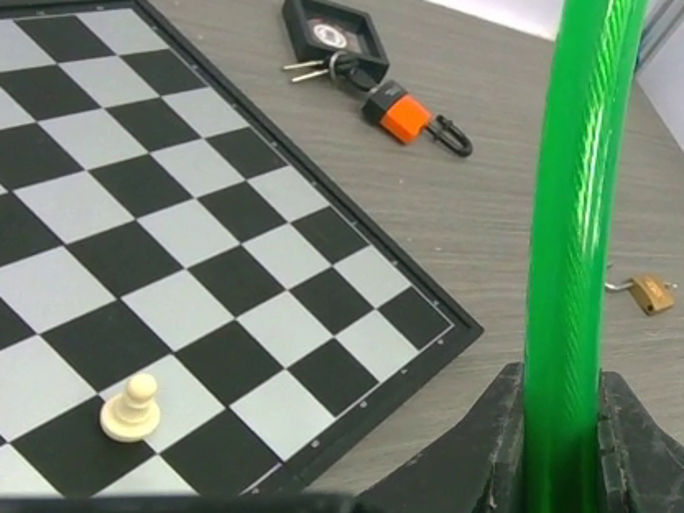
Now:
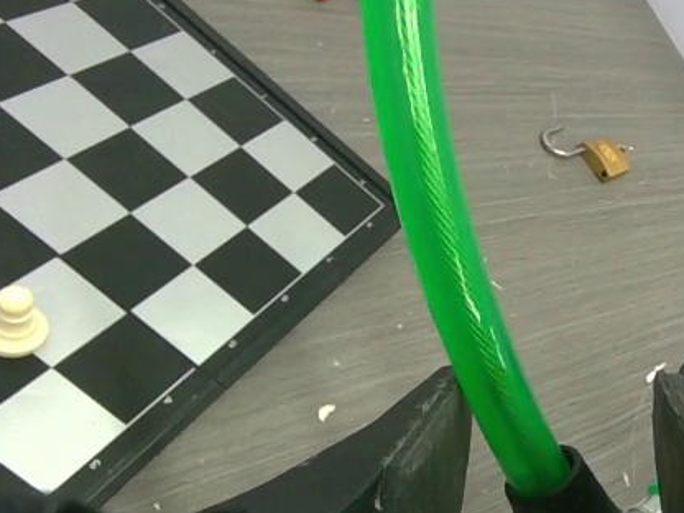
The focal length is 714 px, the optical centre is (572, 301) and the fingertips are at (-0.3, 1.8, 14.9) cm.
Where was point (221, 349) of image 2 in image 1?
[304, 448]
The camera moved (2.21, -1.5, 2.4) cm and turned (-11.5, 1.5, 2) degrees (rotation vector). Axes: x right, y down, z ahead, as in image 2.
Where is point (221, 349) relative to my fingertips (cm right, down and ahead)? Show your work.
Match in image 1: (304, 448)
Lens distortion: small
Without the rotation = (304, 448) rotated by (11.5, -1.5, -2) degrees = (291, 313)
Disparity in x = 291 - 221 = 70 px
Pixels from centre = 291 - 572 = -281 px
Depth = (focal length * move right - pixels from centre * move ahead) / disparity = (714 * 2.21 - (-281) * 2.4) / 70 = (1577.94 - (-674.4)) / 70 = 2252.34 / 70 = 32.2 cm
Right of the camera = (x - centre x) * depth / focal length = (221 - 572) * 32.2 / 714 = -15.8 cm
Down from the camera = (y - centre y) * depth / focal length = (349 - 301) * 32.2 / 714 = 2.2 cm
Offset = (right, down, depth) - fingertips = (-15.8, 2.2, 32.2) - (-0.3, 1.8, 14.9) = (-15.5, 0.4, 17.3) cm
Is that point where the fingertips would close? no
